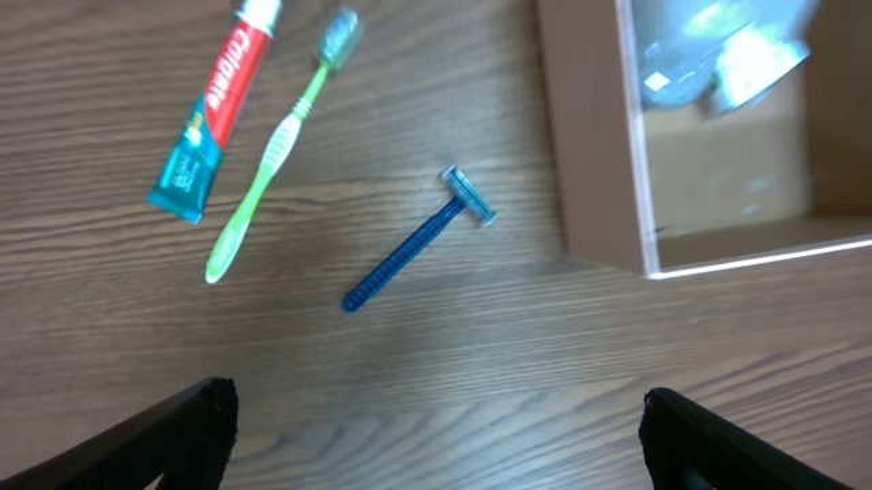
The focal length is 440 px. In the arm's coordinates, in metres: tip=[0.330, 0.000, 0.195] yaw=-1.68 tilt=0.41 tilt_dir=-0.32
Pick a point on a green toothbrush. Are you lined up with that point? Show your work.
Green toothbrush: pixel (344, 33)
Spot straight below the gripper: (408, 280)
Gap right in the picture ≈ -0.039 m
Gap up in the picture ≈ 0.149 m
Picture right, in the arm's axes = (cos(yaw), sin(yaw)) = (cos(-1.68), sin(-1.68)) = (-0.109, -0.994)
Picture up, in the arm's axes = (-sin(yaw), cos(yaw)) = (0.994, -0.109)
Move = gap right × picture right + gap up × picture up = -0.039 × (-0.109, -0.994) + 0.149 × (0.994, -0.109) = (0.152, 0.023) m
New position = tip + move = (0.330, 0.000) + (0.152, 0.023) = (0.482, 0.023) m
Length of the move = √(0.152² + 0.023²) = 0.154 m
Lined up (within 0.02 m)? 0.154 ≥ 0.02, so no
